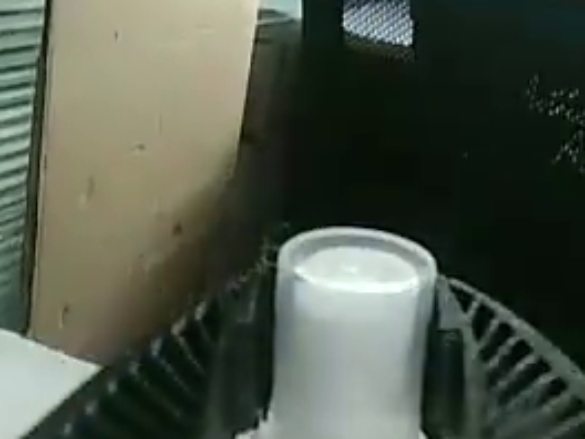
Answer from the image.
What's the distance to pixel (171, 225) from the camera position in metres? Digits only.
1.36

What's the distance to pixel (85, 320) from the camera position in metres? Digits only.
1.24

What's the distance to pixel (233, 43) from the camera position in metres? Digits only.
1.38

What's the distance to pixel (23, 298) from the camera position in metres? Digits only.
1.18

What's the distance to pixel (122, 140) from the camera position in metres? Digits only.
1.21

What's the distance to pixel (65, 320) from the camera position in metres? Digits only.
1.21

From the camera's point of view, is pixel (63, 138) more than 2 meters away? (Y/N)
N

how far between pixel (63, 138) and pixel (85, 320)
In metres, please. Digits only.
0.25

